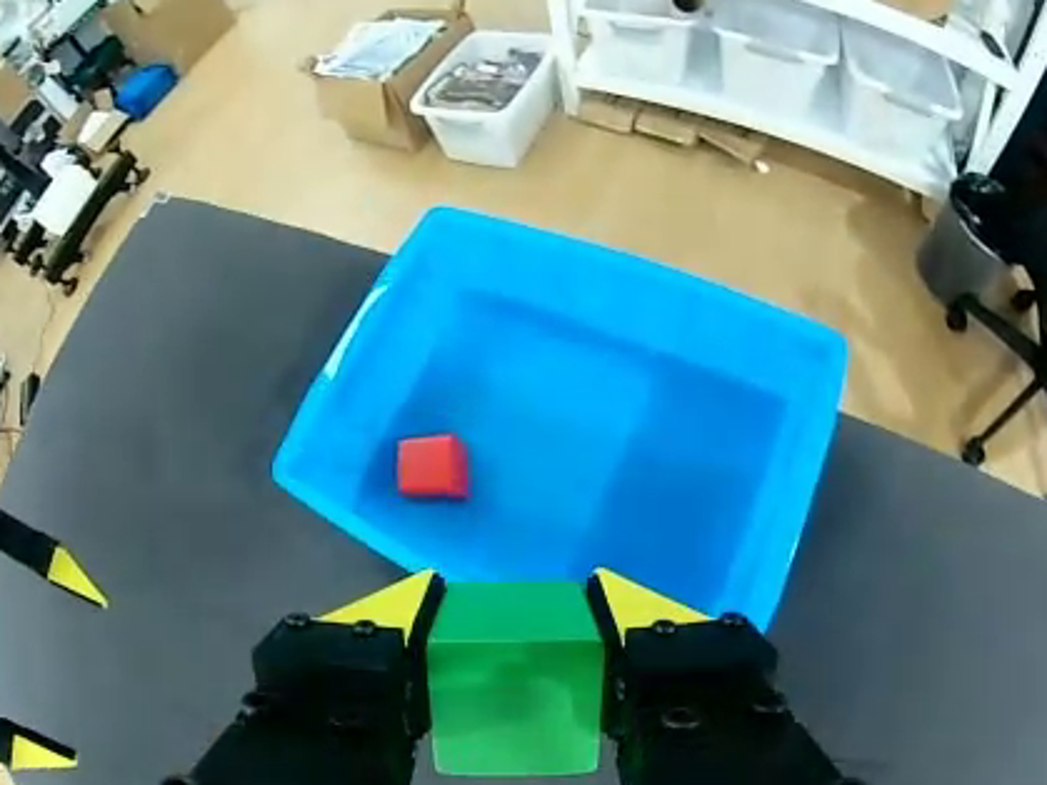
<question>What's the length of the vector from the green cube at x=513, y=711 to the small red cube at x=431, y=463? In cm, please.</question>
<answer>17.7 cm</answer>
<question>the small red cube at x=431, y=463, width
In cm, please.</question>
<answer>3.4 cm</answer>
<question>Which is closest to the camera between the small red cube at x=431, y=463 and the green cube at x=513, y=711?</question>
<answer>The green cube</answer>
